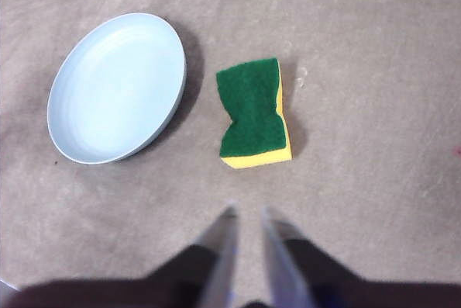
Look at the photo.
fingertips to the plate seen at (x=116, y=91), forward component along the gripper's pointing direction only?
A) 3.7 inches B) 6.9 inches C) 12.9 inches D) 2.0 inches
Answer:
C
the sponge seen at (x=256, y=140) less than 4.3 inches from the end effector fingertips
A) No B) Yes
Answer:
A
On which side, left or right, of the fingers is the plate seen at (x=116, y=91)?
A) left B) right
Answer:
A
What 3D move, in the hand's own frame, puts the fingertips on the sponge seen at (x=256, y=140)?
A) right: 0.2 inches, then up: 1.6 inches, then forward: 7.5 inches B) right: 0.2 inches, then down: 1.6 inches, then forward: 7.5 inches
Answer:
B
